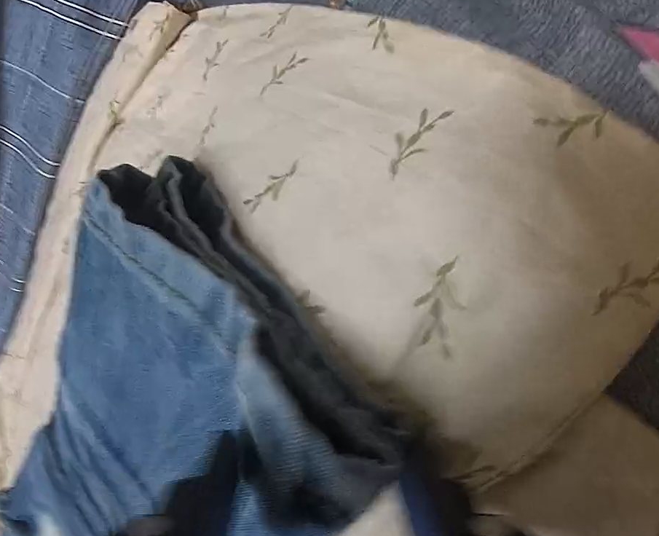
Operator: How far does the camera sit from point <626, 114>, in centimeters? Reply in plain English.
Robot: Looks like 9.9 centimetres.
Operator: What depth does the camera see point <628, 235> at, in centimeters? Reply in plain English.
Robot: Somewhere near 9.4 centimetres.
Operator: which one is more distant point <21, 301> or point <84, 53>
Reply in plain English.
Robot: The farther one is point <21, 301>.
Operator: I'd like to know the distance between point <628, 235> and point <21, 301>. Answer in centimeters. Reply in plain English.
Robot: approx 57.7 centimetres
